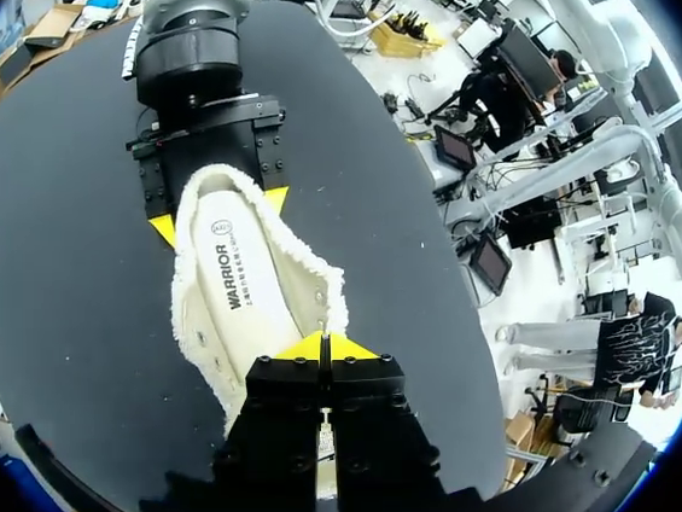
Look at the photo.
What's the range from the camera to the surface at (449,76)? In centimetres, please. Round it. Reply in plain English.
The camera's distance to the surface at (449,76) comes out to 196 cm.
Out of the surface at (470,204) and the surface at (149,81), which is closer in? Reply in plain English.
Out of the surface at (470,204) and the surface at (149,81), closest to the camera is the surface at (149,81).
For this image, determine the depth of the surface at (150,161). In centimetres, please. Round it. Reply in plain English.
The estimated depth of the surface at (150,161) from the camera is 15 cm.
